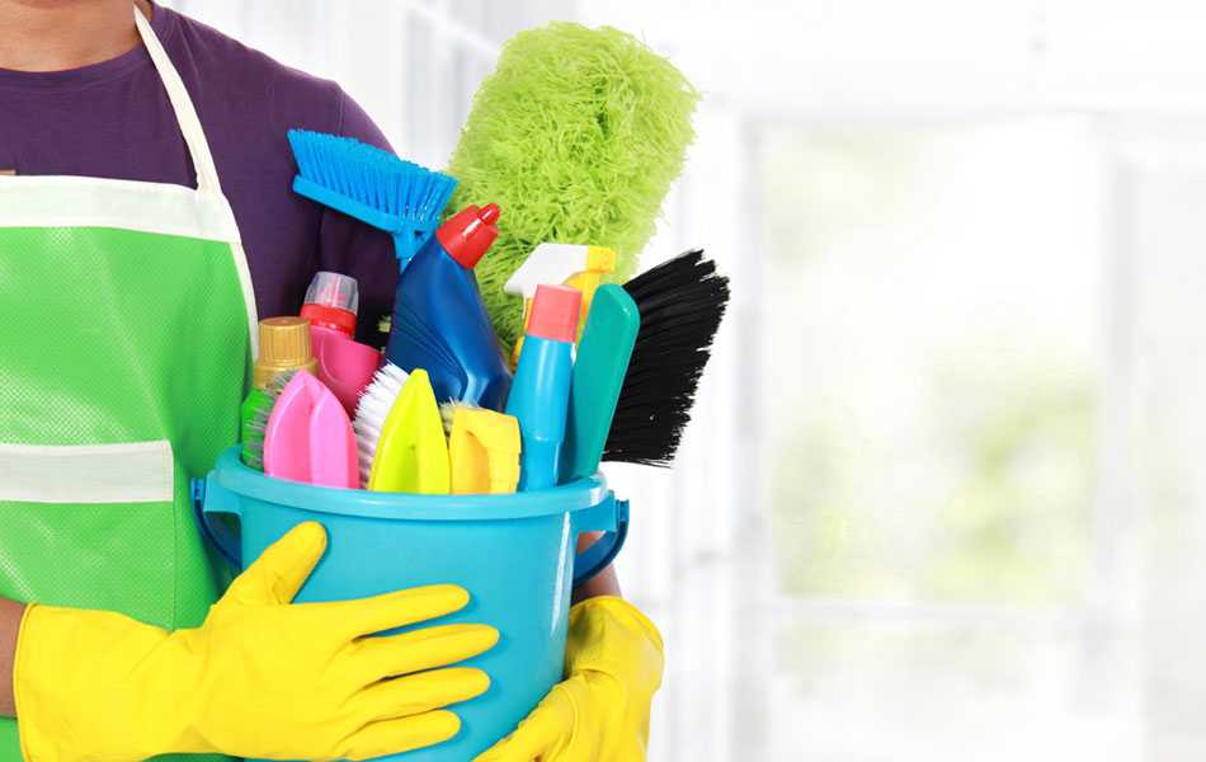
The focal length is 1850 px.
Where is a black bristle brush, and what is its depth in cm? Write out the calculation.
Position in the image: (667, 356)
Opposite edges: (636, 462), (697, 249)
Size in pixels = √((697 - 636)² + (462 - 249)²) = 222 px
Actual size ≈ 15.5 cm
Depth = focal length · actual size / size in pixels = 1850 · 15.5 / 222 = 129.2 cm
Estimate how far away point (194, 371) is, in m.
1.36
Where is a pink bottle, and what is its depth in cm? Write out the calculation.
Position in the image: (338, 338)
Opposite edges: (324, 272), (354, 412)
Size in pixels = √((354 - 324)² + (412 - 272)²) = 143 px
Actual size ≈ 9.8 cm
Depth = focal length · actual size / size in pixels = 1850 · 9.8 / 143 = 126.8 cm
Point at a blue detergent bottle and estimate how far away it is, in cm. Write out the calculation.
Position in the image: (452, 315)
Opposite edges: (447, 221), (455, 399)
Size in pixels = √((455 - 447)² + (399 - 221)²) = 178 px
Actual size ≈ 11.8 cm
Depth = focal length · actual size / size in pixels = 1850 · 11.8 / 178 = 122.6 cm
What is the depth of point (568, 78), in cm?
136.1
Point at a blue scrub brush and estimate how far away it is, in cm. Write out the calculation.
Position in the image: (372, 187)
Opposite edges: (290, 144), (438, 221)
Size in pixels = √((438 - 290)² + (221 - 144)²) = 167 px
Actual size ≈ 12.4 cm
Depth = focal length · actual size / size in pixels = 1850 · 12.4 / 167 = 137.4 cm
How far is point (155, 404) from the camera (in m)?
1.32
